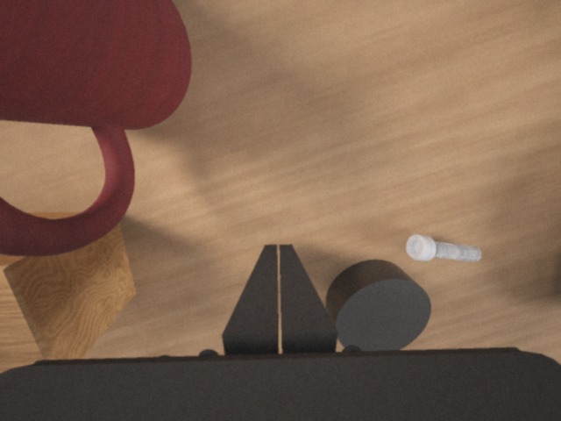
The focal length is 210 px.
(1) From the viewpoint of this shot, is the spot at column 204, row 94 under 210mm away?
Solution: yes
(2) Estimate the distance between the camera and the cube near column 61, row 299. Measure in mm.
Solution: 81mm
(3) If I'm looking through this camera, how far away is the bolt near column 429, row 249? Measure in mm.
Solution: 121mm
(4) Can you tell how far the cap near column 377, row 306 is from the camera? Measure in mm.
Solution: 124mm
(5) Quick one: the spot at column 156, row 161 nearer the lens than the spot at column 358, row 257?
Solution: yes
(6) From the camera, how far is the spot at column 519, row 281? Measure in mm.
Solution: 156mm
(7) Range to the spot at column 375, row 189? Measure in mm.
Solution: 122mm
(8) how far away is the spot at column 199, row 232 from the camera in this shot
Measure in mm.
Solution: 121mm
